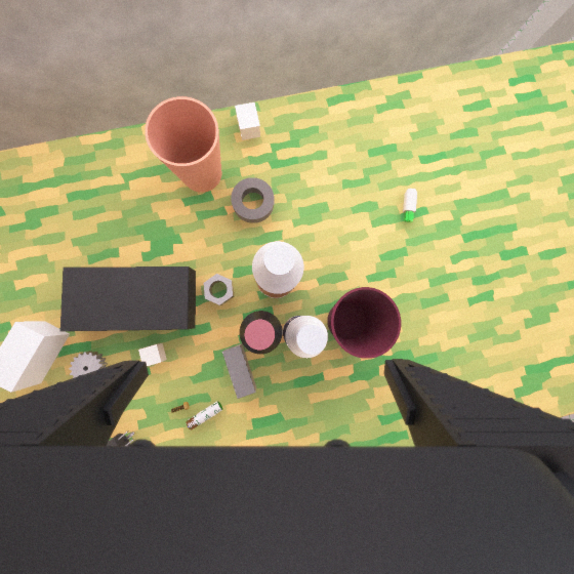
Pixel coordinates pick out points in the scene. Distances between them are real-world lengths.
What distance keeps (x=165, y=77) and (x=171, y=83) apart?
0.020 metres

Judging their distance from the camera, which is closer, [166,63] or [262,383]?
[262,383]

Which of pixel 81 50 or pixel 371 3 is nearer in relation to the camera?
pixel 81 50

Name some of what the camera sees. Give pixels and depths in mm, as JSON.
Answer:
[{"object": "cup", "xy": [365, 322], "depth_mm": 480}, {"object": "nut", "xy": [209, 289], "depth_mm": 457}, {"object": "bottle", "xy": [260, 332], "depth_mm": 325}, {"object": "block", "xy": [239, 371], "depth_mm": 436}, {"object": "battery", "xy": [204, 415], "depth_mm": 446}]

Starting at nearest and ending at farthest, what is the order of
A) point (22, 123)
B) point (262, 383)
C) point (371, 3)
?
point (262, 383) → point (371, 3) → point (22, 123)

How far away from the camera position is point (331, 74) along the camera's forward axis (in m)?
0.738

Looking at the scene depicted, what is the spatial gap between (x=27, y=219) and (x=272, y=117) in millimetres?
388

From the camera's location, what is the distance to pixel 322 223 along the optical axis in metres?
0.493

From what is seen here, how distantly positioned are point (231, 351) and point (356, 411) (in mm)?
200

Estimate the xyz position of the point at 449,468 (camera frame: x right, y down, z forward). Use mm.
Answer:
(24, 26, 48)

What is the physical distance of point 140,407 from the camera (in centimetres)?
45.6

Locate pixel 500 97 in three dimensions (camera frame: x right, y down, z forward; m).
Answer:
(0.343, -0.304, 0.527)

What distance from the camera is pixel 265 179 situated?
0.494 meters

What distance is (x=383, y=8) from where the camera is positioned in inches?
23.55

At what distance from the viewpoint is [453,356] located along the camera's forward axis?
0.486 meters

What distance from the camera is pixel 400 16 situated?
0.626 m

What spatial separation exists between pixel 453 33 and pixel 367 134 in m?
0.430

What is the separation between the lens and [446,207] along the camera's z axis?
50.6cm
